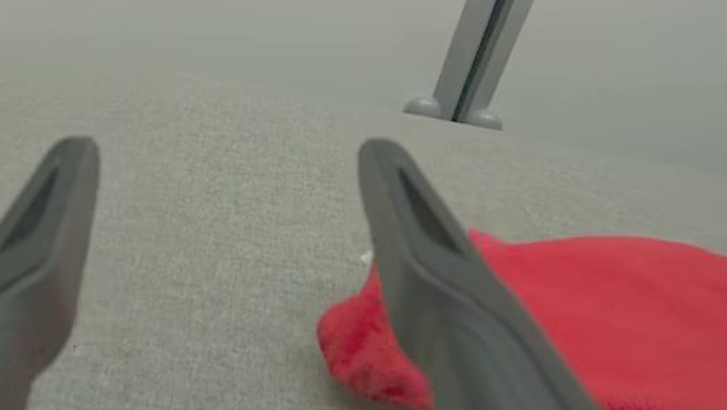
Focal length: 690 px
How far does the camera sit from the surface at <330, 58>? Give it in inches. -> Roughly 30.3in.
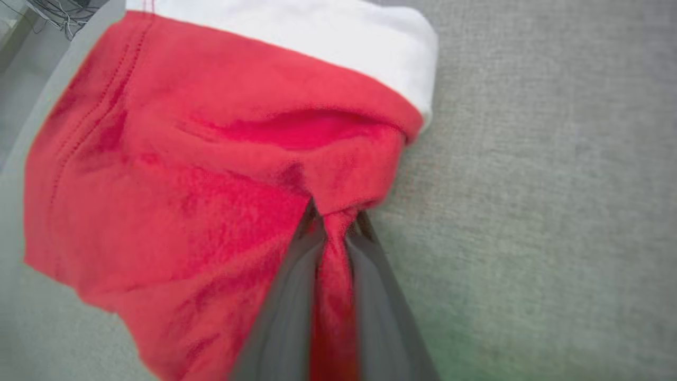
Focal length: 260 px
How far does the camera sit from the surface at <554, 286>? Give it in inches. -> Roughly 3.1in.
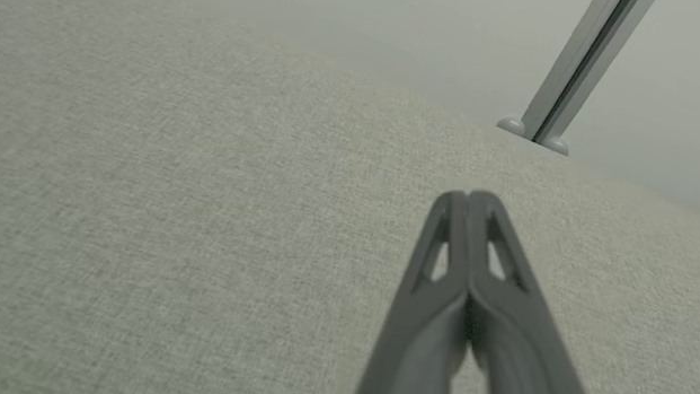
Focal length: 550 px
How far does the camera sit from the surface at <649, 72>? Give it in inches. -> Roughly 25.8in.
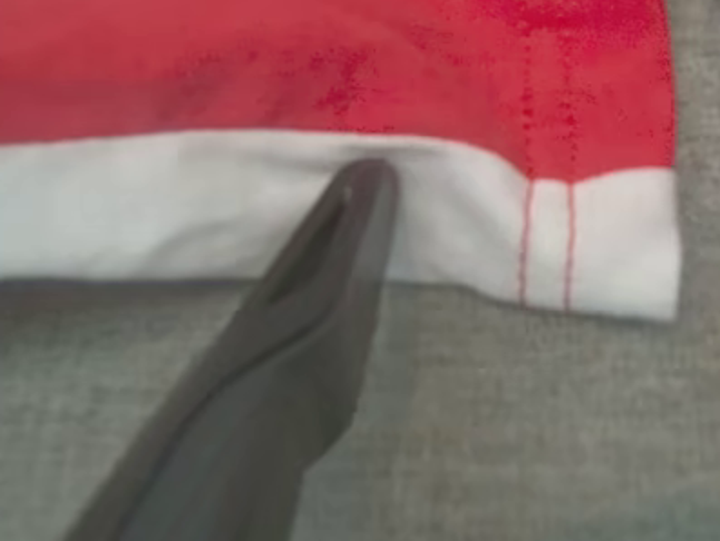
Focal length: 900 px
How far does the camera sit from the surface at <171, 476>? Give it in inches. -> Roughly 3.0in.
